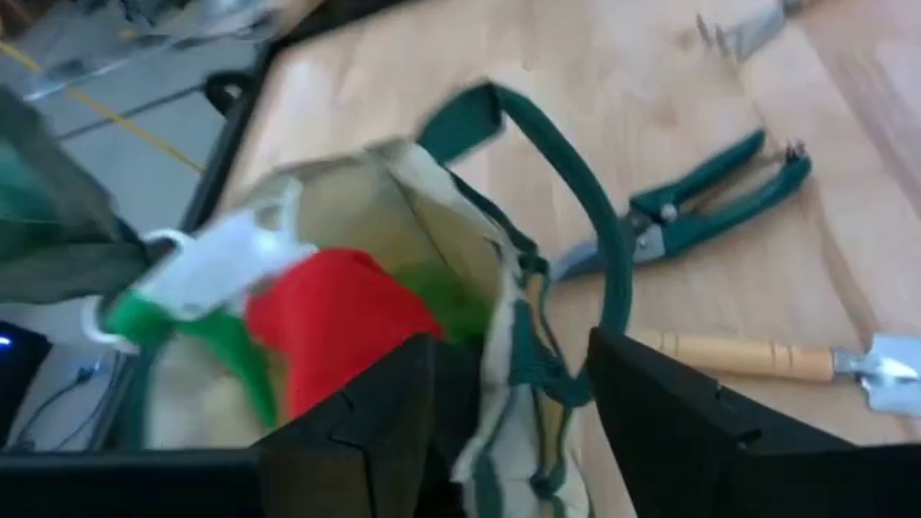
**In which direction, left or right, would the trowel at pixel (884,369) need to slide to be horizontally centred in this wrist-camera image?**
left

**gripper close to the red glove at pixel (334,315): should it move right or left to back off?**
right

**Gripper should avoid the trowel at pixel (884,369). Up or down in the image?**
up

